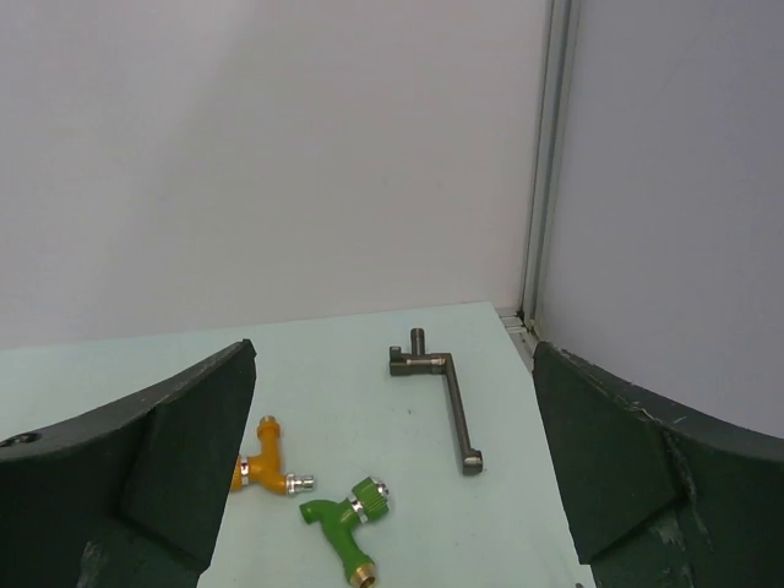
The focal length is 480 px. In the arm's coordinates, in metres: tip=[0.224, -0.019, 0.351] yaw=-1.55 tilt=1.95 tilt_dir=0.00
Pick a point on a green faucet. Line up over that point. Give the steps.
Green faucet: pixel (365, 505)
Going straight down, the gripper lands: below the picture
Error right in the picture ≈ -0.047 m
Error up in the picture ≈ 0.180 m
Picture right, in the arm's axes = (cos(yaw), sin(yaw)) = (cos(-1.55), sin(-1.55)) = (0.021, -1.000)
Picture up, in the arm's axes = (-sin(yaw), cos(yaw)) = (1.000, 0.021)
Move = error right * picture right + error up * picture up = -0.047 * (0.021, -1.000) + 0.180 * (1.000, 0.021) = (0.179, 0.051) m
Target = tip + move = (0.224, -0.019) + (0.179, 0.051) = (0.403, 0.032) m
Length of the move = sqrt(0.179^2 + 0.051^2) = 0.186 m
Lined up before moving (within 0.02 m)? 0.186 >= 0.02, so no
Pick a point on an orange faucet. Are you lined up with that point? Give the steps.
Orange faucet: pixel (260, 468)
Going straight down, the gripper lands: below the picture
Error right in the picture ≈ -0.162 m
Error up in the picture ≈ 0.230 m
Picture right, in the arm's axes = (cos(yaw), sin(yaw)) = (cos(-1.55), sin(-1.55)) = (0.021, -1.000)
Picture up, in the arm's axes = (-sin(yaw), cos(yaw)) = (1.000, 0.021)
Move = error right * picture right + error up * picture up = -0.162 * (0.021, -1.000) + 0.230 * (1.000, 0.021) = (0.227, 0.167) m
Target = tip + move = (0.224, -0.019) + (0.227, 0.167) = (0.451, 0.148) m
Length of the move = sqrt(0.227^2 + 0.167^2) = 0.282 m
Lined up (within 0.02 m)? 0.282 >= 0.02, so no
